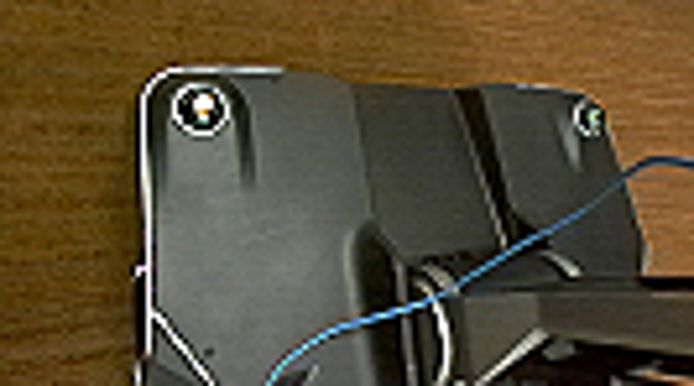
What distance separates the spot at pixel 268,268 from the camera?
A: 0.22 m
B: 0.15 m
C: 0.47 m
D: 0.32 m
C
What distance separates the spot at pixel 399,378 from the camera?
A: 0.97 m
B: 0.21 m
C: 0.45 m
C
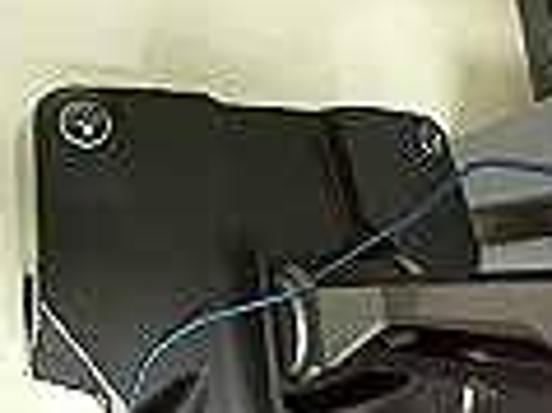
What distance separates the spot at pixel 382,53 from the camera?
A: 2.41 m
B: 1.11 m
B
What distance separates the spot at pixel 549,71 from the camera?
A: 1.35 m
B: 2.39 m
A
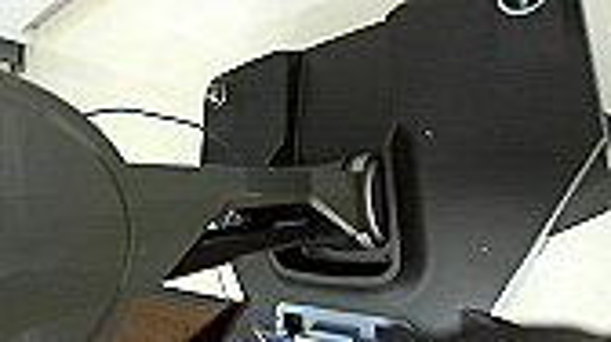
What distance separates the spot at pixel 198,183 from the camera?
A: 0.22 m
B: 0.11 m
A
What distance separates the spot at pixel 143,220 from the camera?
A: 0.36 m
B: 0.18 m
B
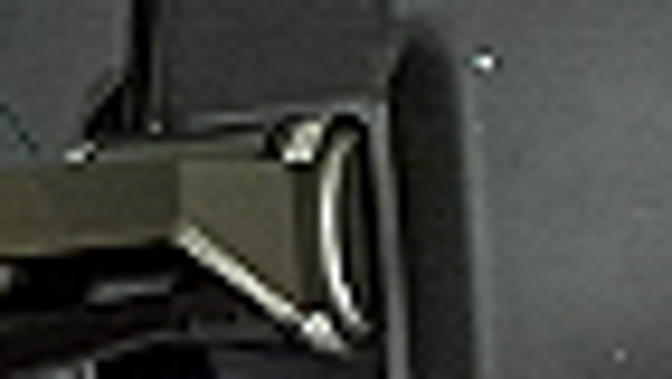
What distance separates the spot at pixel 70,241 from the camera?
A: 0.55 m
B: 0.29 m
B
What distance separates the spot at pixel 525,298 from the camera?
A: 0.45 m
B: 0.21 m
A
